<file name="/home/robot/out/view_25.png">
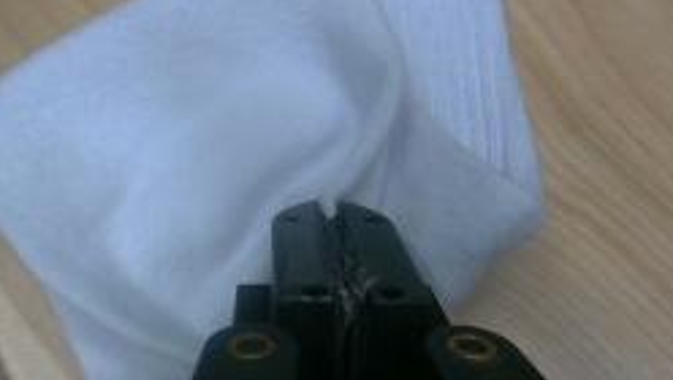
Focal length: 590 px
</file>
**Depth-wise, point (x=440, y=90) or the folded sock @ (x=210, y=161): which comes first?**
folded sock @ (x=210, y=161)

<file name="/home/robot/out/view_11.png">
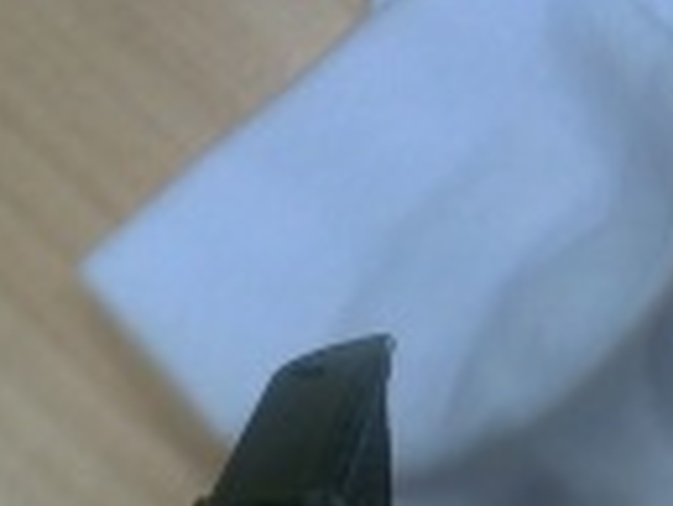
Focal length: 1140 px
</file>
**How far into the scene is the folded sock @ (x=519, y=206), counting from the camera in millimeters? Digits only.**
150

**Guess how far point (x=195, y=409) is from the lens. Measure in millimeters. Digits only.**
152

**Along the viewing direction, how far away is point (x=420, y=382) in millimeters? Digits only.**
137

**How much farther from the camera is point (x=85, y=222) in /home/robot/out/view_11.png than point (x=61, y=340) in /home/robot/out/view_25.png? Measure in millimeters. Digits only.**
71

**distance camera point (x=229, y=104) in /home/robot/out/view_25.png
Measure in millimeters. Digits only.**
96

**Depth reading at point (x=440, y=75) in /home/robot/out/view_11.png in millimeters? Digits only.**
163

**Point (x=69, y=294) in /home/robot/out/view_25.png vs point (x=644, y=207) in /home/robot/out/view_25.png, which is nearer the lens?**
point (x=69, y=294) in /home/robot/out/view_25.png

